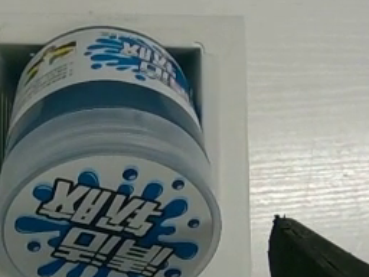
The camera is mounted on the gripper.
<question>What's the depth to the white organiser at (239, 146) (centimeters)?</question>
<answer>20.4 centimeters</answer>
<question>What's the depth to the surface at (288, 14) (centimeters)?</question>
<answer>34.7 centimeters</answer>
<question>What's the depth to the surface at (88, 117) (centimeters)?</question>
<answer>15.0 centimeters</answer>
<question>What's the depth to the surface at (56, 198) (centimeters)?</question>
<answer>14.5 centimeters</answer>
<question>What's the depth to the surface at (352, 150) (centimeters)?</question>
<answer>34.8 centimeters</answer>
